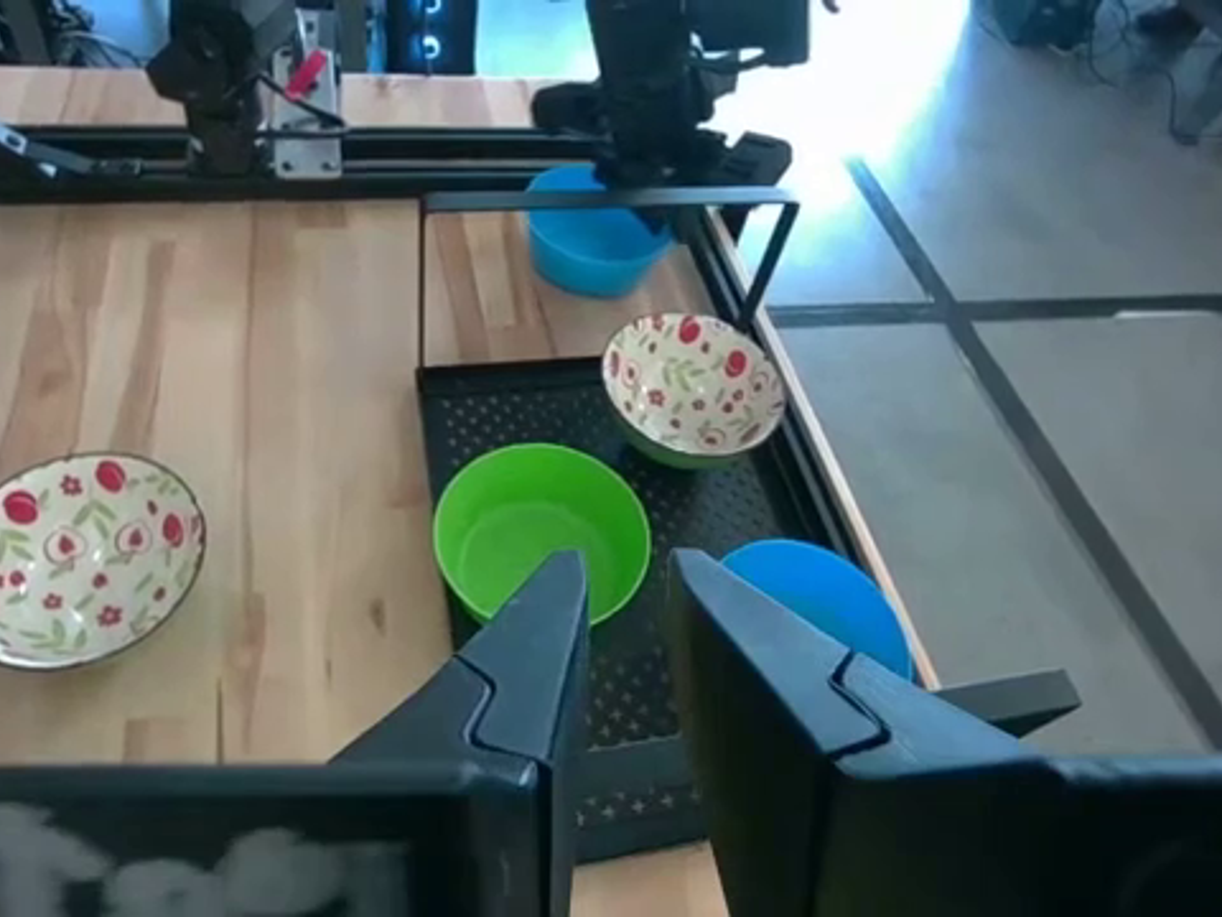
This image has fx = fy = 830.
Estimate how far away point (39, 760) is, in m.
0.40
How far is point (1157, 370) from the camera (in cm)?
203.3
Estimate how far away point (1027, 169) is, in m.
2.55
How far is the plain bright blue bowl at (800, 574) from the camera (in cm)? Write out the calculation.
Physical size ≈ 9.5 cm
Opposite edges: (753, 542), (908, 644)
Apparent size = √((908 - 753)² + (644 - 542)²) = 186 px
Distance = focal length × physical size / apparent size = 830 × 9.5 / 186 = 42.4 cm
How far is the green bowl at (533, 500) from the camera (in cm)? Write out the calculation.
Physical size ≈ 11.9 cm
Opposite edges: (434, 533), (650, 533)
Apparent size = 650 - 434 = 216 px
Distance = focal length × physical size / apparent size = 830 × 11.9 / 216 = 45.7 cm
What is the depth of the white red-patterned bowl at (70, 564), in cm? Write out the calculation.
Physical size ≈ 10.4 cm
Opposite edges: (39, 468), (102, 656)
Apparent size = √((102 - 39)² + (656 - 468)²) = 198 px
Distance = focal length × physical size / apparent size = 830 × 10.4 / 198 = 43.6 cm
